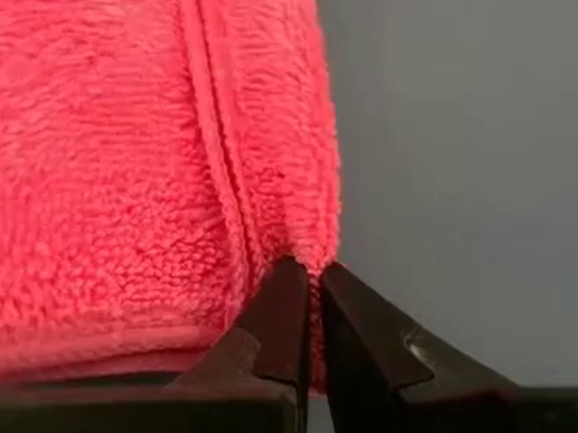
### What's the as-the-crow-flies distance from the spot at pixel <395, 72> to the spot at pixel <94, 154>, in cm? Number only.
10.6

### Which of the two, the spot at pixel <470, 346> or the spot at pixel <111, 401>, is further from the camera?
spot at pixel <470, 346>

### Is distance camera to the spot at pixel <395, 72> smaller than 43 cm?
Yes

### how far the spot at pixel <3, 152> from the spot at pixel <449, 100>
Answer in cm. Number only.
14.3

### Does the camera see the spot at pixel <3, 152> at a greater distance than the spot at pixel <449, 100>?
No

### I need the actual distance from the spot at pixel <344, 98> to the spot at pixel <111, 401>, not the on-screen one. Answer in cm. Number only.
13.7

